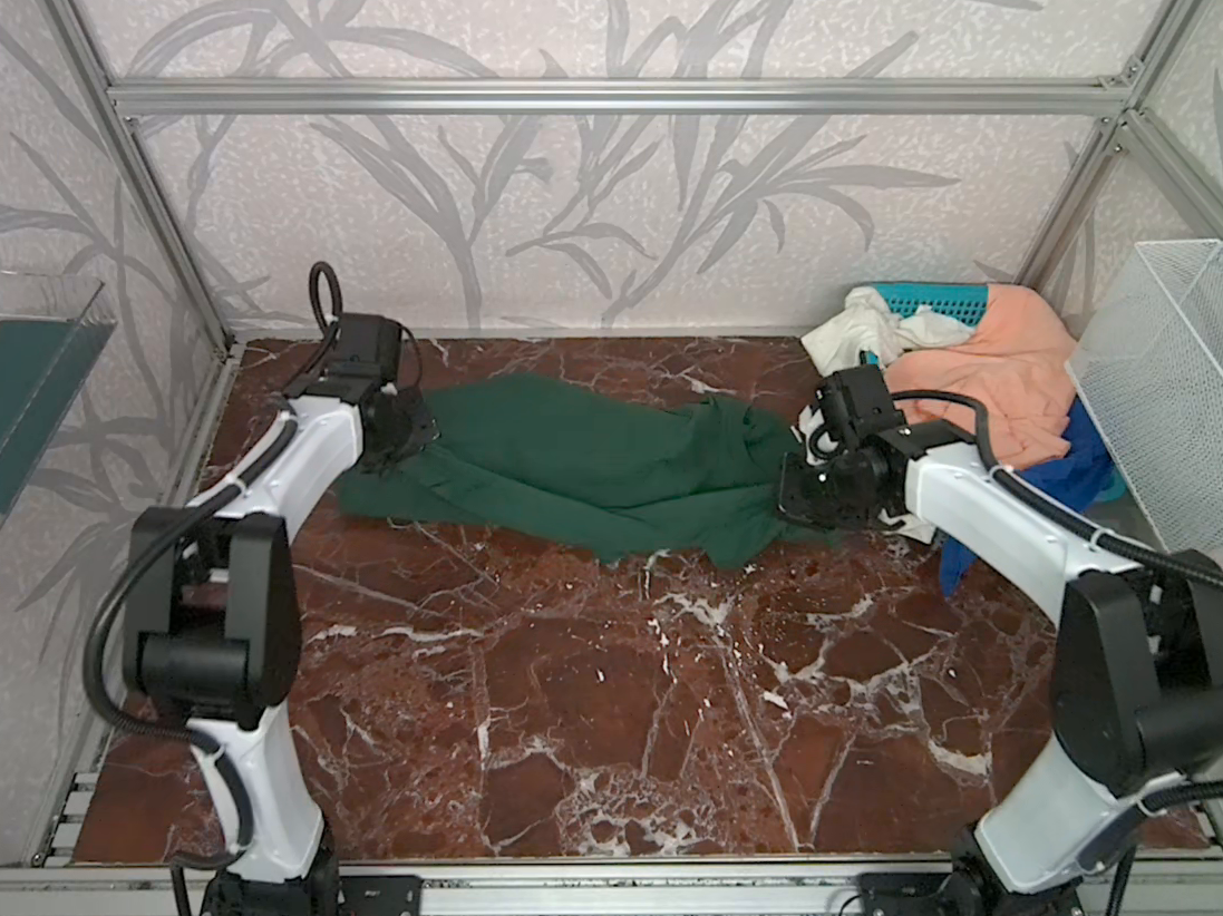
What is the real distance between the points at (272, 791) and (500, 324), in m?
0.80
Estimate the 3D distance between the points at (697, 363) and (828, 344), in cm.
19.1
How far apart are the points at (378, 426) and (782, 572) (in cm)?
53.4
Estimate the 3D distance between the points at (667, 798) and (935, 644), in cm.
35.6
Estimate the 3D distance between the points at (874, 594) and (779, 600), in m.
0.11
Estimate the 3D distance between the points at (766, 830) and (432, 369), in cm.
74.0
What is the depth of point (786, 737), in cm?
86.5
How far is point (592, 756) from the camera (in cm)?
85.4
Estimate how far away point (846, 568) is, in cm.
99.4
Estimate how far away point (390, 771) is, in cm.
84.3
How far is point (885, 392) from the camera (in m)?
0.76
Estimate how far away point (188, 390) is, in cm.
121.0
